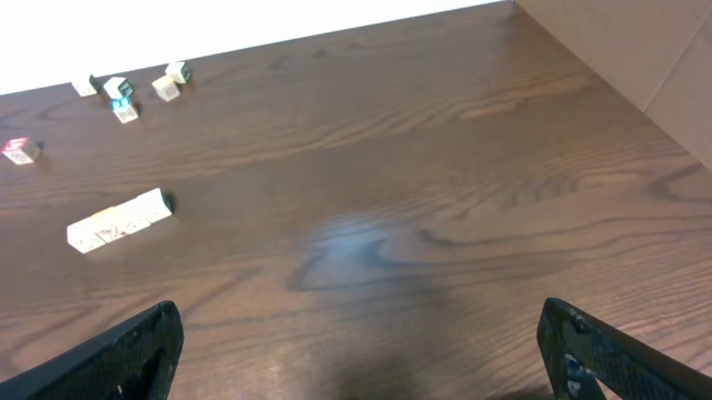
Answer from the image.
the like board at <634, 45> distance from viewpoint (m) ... 0.544
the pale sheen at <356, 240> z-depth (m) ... 0.457
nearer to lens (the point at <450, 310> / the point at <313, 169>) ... point at <450, 310>
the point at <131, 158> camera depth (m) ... 0.581
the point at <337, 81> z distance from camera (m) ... 0.664
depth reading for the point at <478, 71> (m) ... 0.650
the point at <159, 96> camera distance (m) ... 0.678
